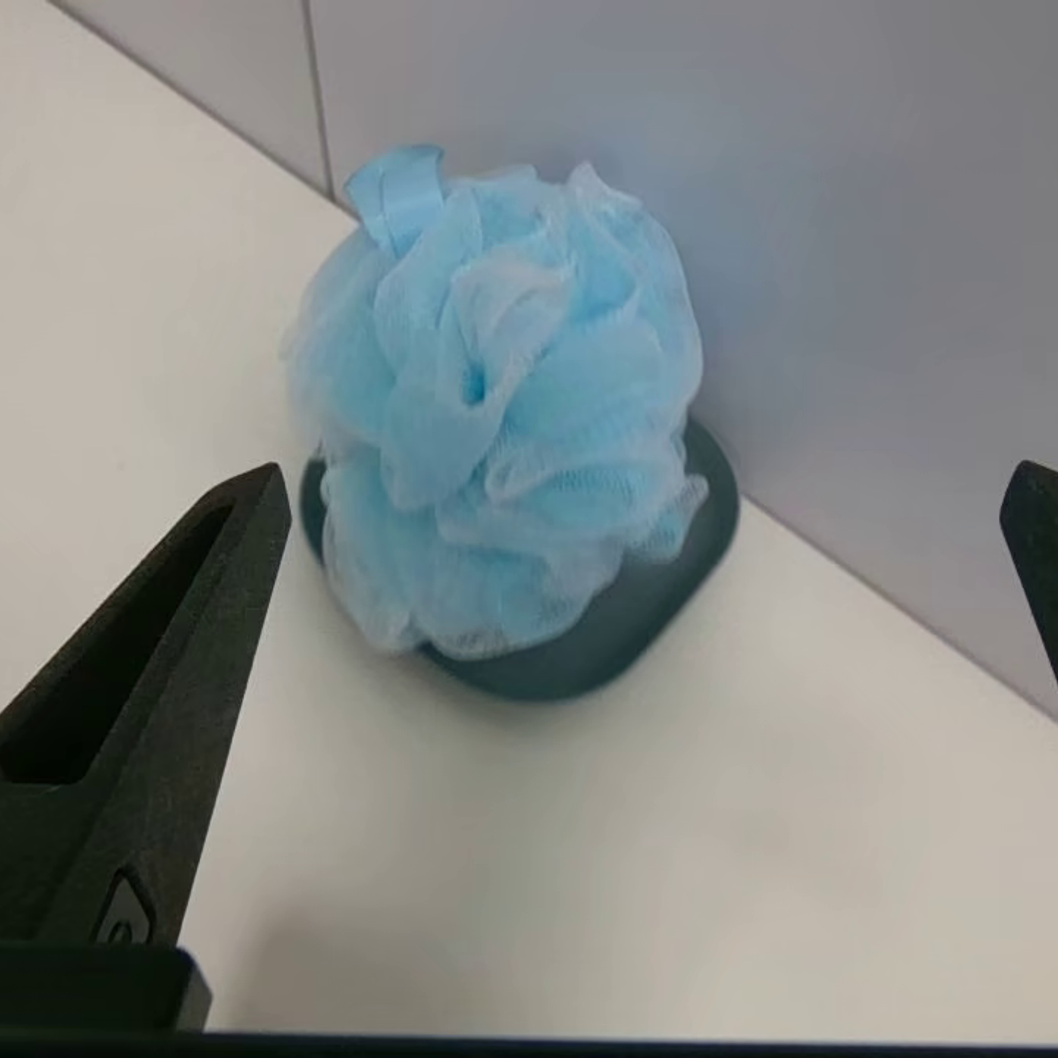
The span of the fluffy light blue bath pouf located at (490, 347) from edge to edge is 10.8 cm.
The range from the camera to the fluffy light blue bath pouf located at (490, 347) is 23.1 cm.
